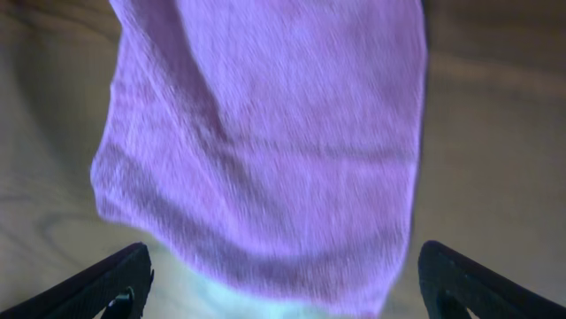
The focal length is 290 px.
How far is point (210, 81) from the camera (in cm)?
25.2
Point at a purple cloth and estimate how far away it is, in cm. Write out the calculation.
Location: (256, 163)
Edges: (105, 134), (418, 159)
Size in pixels = sqrt((418 - 105)^2 + (159 - 134)^2) = 314 px
Physical size: about 29.1 cm
Depth = focal length * physical size / size in pixels = 290 * 29.1 / 314 = 26.9 cm
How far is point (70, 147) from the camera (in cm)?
30.3
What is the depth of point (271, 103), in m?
0.24
